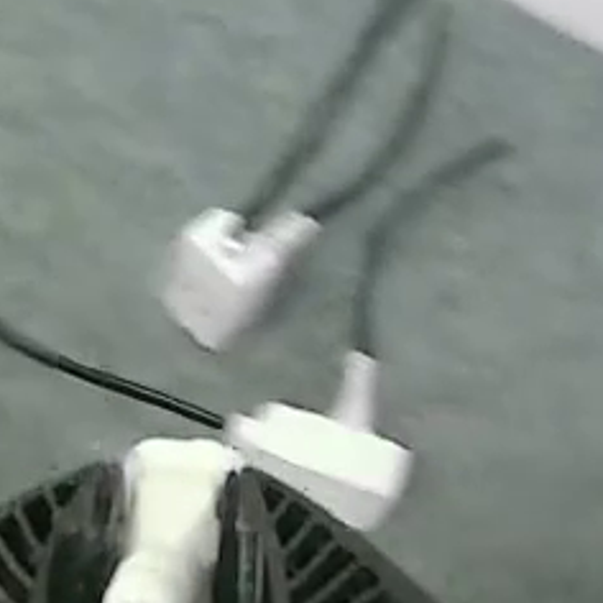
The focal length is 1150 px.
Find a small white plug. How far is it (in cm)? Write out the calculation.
Pixel: (226, 272)
Endpoints: (181, 231), (274, 294)
Size in the image = sqrt((274 - 181)^2 + (294 - 231)^2) = 112 px
Real size ≈ 3.9 cm
Distance from the camera = focal length * real size / size in the image = 1150 * 3.9 / 112 = 40.0 cm
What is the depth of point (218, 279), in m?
0.38
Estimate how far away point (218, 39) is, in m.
0.48
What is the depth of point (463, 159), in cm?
47.6
